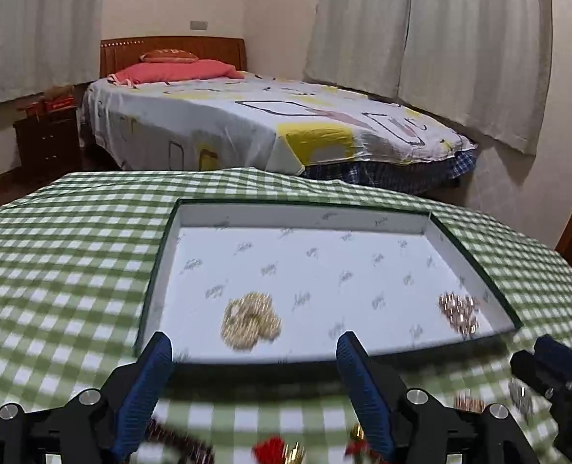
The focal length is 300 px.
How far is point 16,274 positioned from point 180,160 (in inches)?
25.22

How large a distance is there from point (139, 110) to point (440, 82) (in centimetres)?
154.8

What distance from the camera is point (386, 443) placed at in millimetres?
60

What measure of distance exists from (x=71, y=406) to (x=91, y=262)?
0.822ft

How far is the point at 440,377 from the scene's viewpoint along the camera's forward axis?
20.2 cm

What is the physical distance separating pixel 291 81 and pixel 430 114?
1.016 m

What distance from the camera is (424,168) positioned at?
1054mm

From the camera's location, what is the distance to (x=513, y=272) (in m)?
0.361

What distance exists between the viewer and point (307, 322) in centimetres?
23.7

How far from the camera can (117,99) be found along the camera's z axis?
121.9cm

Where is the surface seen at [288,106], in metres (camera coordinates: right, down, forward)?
(0.014, -0.362, 0.815)

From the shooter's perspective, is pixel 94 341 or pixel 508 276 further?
pixel 508 276

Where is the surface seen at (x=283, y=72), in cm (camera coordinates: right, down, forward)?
(0.7, -137.5, 234.1)

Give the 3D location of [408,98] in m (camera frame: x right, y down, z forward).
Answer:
(0.766, -0.833, 1.620)

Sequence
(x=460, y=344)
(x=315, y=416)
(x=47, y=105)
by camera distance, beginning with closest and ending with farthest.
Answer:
1. (x=315, y=416)
2. (x=460, y=344)
3. (x=47, y=105)

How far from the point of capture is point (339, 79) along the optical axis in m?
1.883

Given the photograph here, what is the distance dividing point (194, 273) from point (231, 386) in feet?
0.400

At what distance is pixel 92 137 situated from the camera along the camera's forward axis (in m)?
1.924

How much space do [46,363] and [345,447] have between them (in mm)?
222

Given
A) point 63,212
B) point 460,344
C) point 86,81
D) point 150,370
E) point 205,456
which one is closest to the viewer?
point 150,370

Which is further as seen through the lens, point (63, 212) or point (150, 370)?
point (63, 212)

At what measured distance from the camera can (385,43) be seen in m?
1.531

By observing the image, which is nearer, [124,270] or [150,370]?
[150,370]
